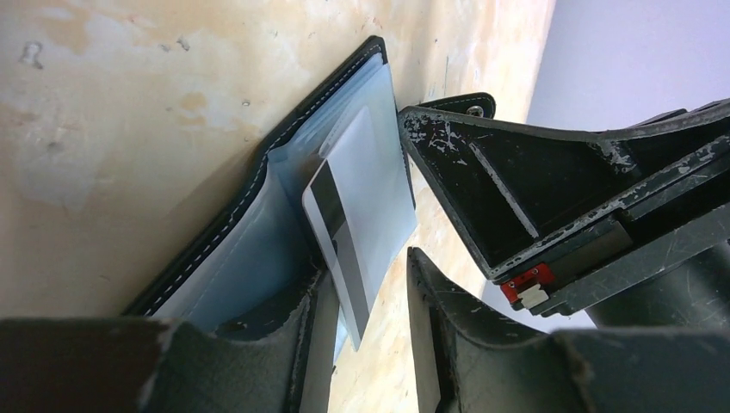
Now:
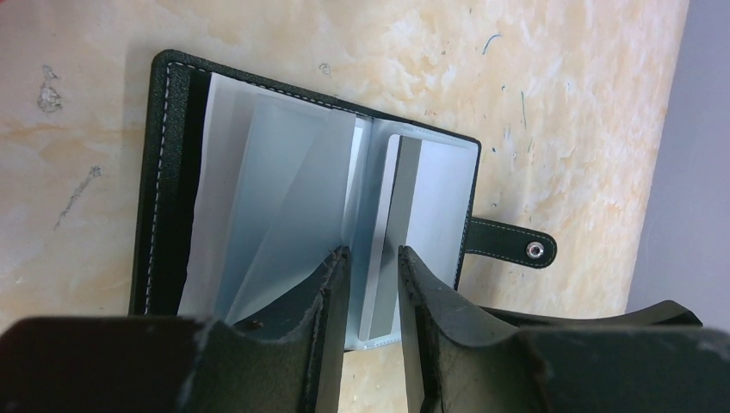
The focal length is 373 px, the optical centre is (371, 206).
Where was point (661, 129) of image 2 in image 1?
hidden
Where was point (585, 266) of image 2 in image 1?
[461, 261]
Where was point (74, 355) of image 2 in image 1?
on the gripper
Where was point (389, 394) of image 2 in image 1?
hidden
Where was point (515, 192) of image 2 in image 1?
hidden
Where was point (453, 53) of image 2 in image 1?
out of view
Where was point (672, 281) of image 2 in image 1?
hidden
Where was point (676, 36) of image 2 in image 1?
[533, 78]
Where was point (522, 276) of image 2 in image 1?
hidden
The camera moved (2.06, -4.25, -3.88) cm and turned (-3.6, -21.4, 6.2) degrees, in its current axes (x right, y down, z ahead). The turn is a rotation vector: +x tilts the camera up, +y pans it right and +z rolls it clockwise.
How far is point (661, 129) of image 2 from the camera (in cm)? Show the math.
Match in image 1: hidden, so can't triangulate
Depth by eye ≈ 46.7 cm
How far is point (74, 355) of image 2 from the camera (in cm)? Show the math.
Match in image 1: it moves with the camera, so can't triangulate
Depth by eye ≈ 3.1 cm
